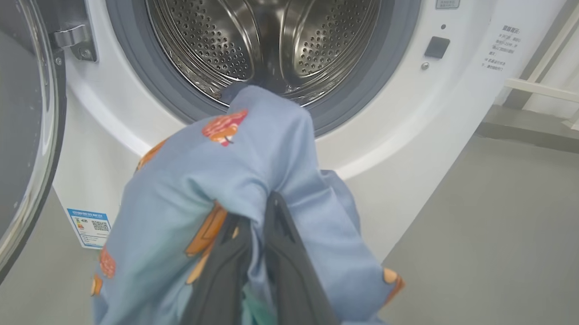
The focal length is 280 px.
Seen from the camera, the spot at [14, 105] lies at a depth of 177 millimetres.
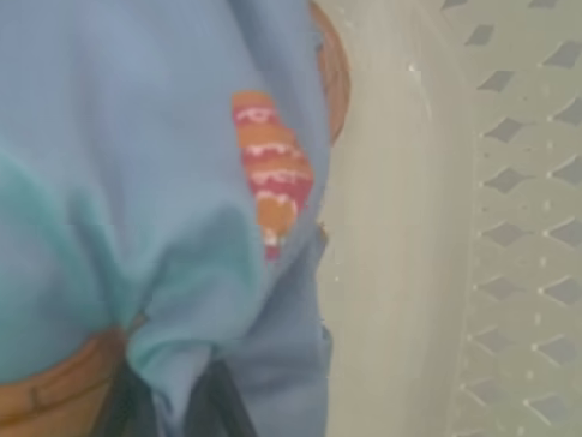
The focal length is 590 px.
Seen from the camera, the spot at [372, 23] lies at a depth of 155 millimetres.
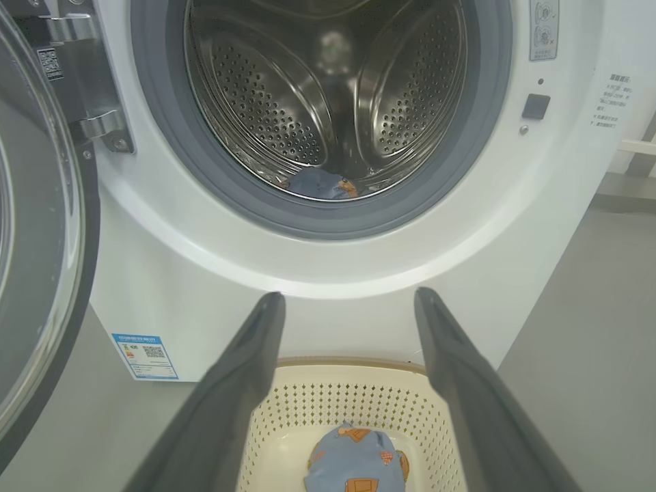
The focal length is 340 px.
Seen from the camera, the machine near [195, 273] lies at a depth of 407 millimetres.
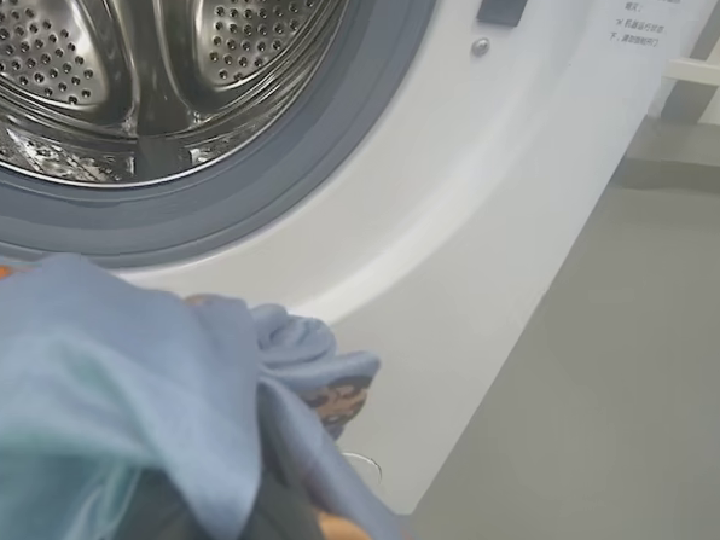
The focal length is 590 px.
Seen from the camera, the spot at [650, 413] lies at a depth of 812 millimetres.
